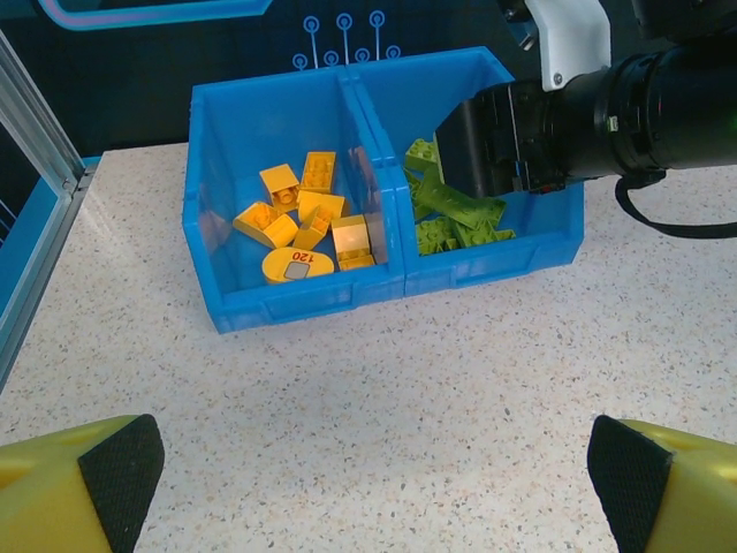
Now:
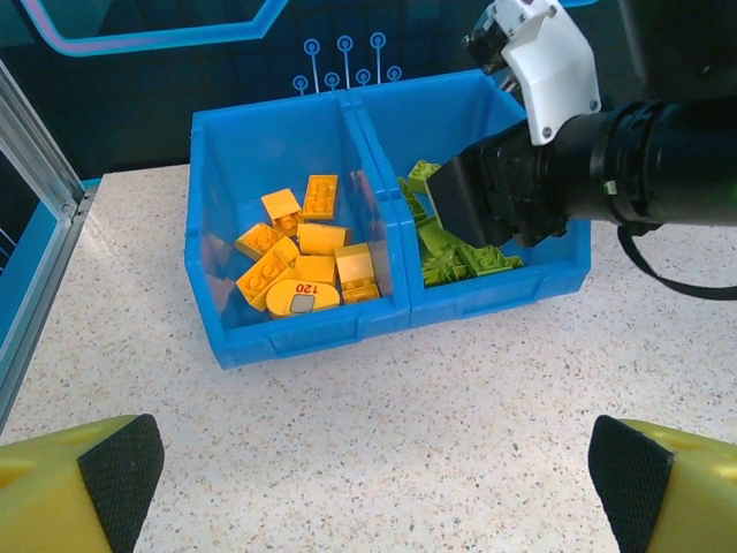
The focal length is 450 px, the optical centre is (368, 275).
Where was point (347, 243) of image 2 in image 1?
[343, 215]
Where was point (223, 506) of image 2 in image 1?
[218, 465]
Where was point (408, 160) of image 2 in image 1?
[406, 139]
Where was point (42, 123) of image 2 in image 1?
[42, 98]
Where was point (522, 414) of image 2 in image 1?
[514, 380]
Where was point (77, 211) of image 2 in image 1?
[77, 187]
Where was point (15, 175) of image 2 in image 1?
[16, 149]
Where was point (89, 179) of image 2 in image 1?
[89, 156]
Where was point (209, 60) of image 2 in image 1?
[209, 36]
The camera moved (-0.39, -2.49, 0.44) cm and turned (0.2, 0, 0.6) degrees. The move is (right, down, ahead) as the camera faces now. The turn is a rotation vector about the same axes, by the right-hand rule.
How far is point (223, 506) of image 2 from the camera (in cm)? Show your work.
In image 1: (218, 465)
Lens distortion: small
With the camera's turn undone = (218, 465) rotated by (-0.2, 0, -0.6) degrees = (220, 468)
Parallax in y = 468 - 506 = -38 px
Pixels from centre = 468 - 275 = 193 px
Depth = (focal length · move down - pixels from centre · move ahead) / parallax = (450 · (-2.49) - 193 · 0.44) / (-38) = (-1120.5 - 84.92) / (-38) = -1205.42 / (-38) = 31.7 cm
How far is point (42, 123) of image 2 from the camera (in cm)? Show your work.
In image 1: (42, 98)
Lens distortion: small
With the camera's turn undone = (42, 98) rotated by (-0.2, 0, -0.6) degrees = (41, 103)
Parallax in y = 103 - 123 = -20 px
Pixels from centre = 103 - 275 = -172 px
Depth = (focal length · move down - pixels from centre · move ahead) / parallax = (450 · (-2.49) - (-172) · 0.44) / (-20) = (-1120.5 - (-75.68)) / (-20) = -1044.82 / (-20) = 52.2 cm
